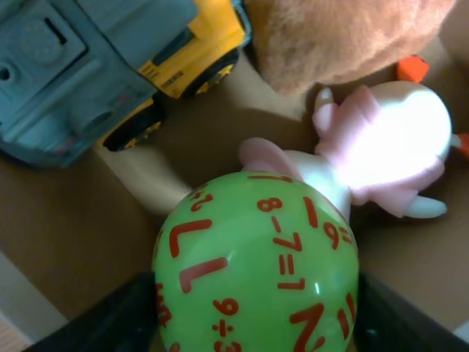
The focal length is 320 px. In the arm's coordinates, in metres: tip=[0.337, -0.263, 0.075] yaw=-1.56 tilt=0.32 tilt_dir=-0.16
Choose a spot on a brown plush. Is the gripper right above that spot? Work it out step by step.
Brown plush: pixel (326, 40)
Where the gripper would land: (246, 288)
Gap right in the image ≈ 0.026 m
Gap up in the image ≈ 0.077 m
Image right, in the arm's axes = (cos(yaw), sin(yaw)) = (cos(-1.56), sin(-1.56)) = (0.011, -1.000)
Image up, in the arm's axes = (-sin(yaw), cos(yaw)) = (1.000, 0.011)
Move = gap right × image right + gap up × image up = 0.026 × (0.011, -1.000) + 0.077 × (1.000, 0.011) = (0.077, -0.025) m
Goal = tip + move = (0.337, -0.263) + (0.077, -0.025) = (0.414, -0.288) m
Length of the move = √(0.077² + (-0.025)²) = 0.081 m
Lined up (within 0.02 m)? 0.081 ≥ 0.02, so no
